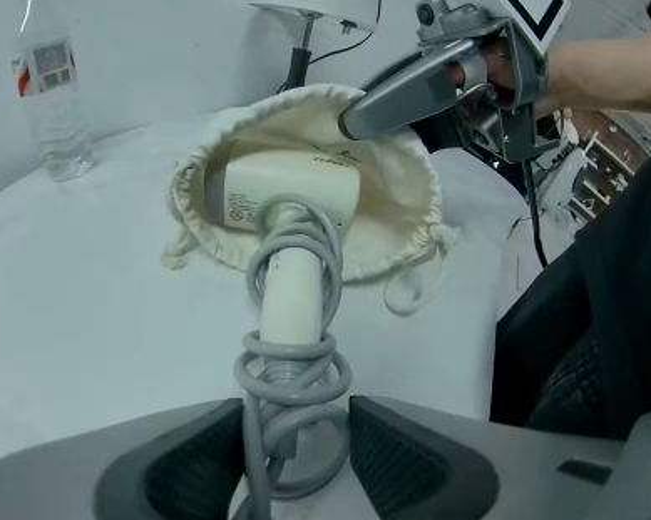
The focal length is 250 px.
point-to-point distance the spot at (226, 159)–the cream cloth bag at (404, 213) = 13.9 cm
